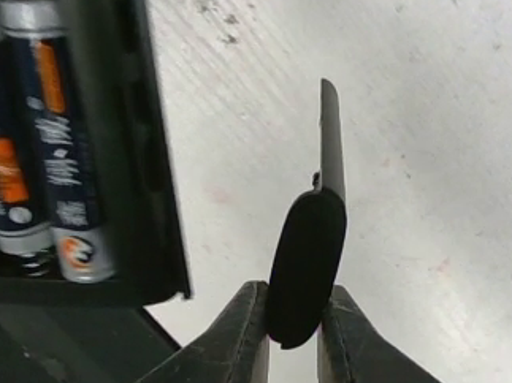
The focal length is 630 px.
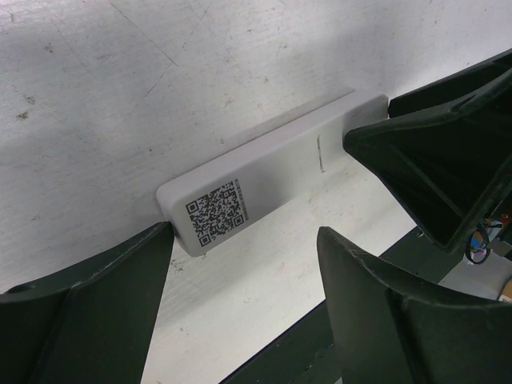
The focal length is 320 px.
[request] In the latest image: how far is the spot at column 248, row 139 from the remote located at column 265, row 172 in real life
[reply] Approximately 24 millimetres
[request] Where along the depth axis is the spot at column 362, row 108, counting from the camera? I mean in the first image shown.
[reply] Approximately 249 millimetres
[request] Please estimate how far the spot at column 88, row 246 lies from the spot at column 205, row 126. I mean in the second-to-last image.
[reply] Approximately 172 millimetres
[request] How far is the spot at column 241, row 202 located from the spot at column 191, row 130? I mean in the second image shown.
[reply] Approximately 42 millimetres
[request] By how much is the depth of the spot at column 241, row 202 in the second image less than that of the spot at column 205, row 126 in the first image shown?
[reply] 108 millimetres
